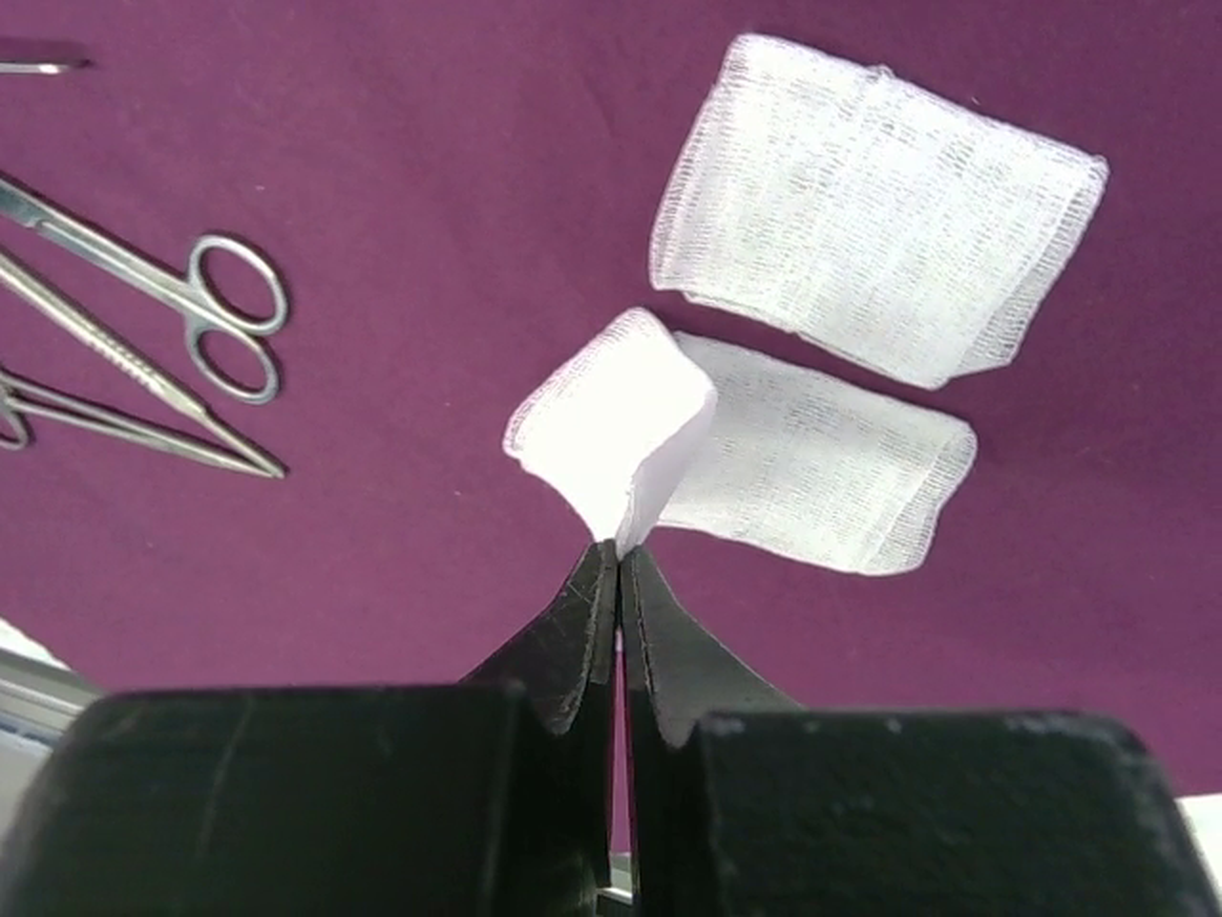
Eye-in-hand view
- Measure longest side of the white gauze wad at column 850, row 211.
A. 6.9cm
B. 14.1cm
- A.
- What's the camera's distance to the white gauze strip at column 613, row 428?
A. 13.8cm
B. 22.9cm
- A.
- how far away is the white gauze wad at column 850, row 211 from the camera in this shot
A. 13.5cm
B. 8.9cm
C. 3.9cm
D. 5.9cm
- A.
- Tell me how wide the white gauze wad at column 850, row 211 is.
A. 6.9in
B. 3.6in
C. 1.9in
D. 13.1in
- C.
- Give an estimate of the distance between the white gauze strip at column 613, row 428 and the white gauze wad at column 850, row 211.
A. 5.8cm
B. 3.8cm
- A.
